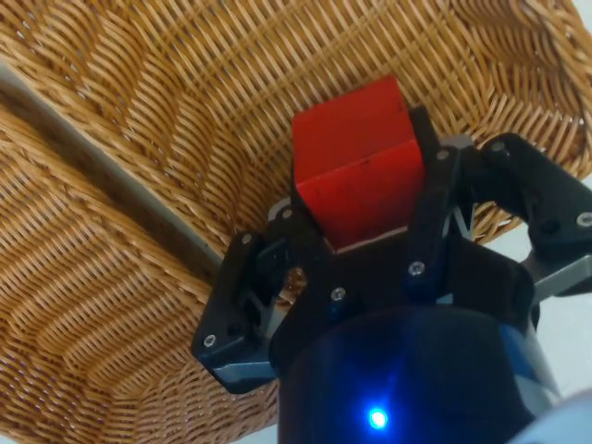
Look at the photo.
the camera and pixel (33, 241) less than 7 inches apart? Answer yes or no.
no

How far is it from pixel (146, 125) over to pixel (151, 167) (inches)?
0.9

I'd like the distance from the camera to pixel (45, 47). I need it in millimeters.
247

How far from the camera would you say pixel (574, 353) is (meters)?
0.453

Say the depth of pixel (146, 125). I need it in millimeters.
268

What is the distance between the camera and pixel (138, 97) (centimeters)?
27.0

